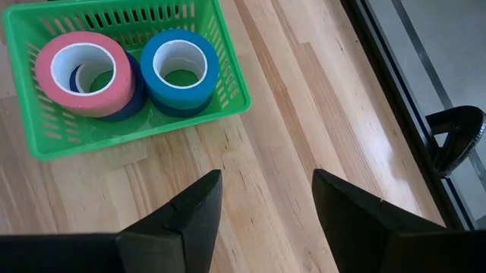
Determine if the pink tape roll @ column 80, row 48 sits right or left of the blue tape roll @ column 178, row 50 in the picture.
Left.
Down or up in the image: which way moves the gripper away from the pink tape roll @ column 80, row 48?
Down.
